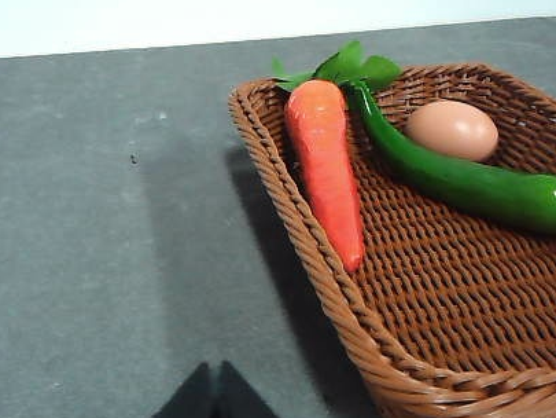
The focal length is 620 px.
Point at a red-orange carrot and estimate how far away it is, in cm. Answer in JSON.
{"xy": [327, 167], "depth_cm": 35.7}
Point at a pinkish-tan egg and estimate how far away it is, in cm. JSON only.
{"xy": [452, 129], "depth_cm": 40.5}
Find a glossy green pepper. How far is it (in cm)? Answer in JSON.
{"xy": [460, 180], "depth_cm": 37.1}
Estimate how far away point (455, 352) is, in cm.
28.4
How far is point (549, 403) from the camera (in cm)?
19.2
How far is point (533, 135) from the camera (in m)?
0.394
